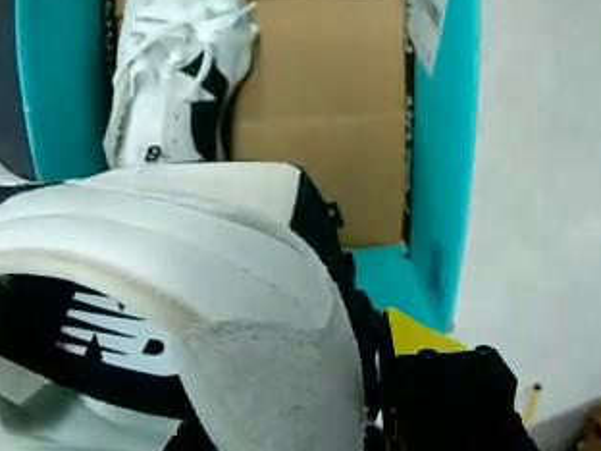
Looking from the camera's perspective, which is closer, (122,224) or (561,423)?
(122,224)

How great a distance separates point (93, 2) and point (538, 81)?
50.16 inches

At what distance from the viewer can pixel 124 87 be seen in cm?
25.5

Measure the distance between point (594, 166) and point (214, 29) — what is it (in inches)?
59.41

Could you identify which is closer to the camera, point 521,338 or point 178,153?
point 178,153

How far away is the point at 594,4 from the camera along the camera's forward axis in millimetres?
961

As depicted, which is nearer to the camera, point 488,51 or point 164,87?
point 164,87

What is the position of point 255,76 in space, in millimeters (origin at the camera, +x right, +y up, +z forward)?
(-43, 132, 349)

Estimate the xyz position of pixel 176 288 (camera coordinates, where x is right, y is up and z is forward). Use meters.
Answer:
(-0.024, -0.012, 0.075)

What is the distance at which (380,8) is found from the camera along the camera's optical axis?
0.322m

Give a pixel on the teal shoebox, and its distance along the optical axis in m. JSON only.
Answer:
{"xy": [438, 126], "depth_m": 0.277}

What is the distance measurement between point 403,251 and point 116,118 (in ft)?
0.960

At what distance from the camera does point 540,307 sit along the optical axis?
1501 millimetres

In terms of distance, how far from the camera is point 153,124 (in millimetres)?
266

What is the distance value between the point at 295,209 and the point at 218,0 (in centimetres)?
21.8

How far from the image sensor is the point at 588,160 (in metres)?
1.214

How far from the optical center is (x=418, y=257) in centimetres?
35.6

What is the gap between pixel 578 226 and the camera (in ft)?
4.382

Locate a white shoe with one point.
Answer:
(83, 311)
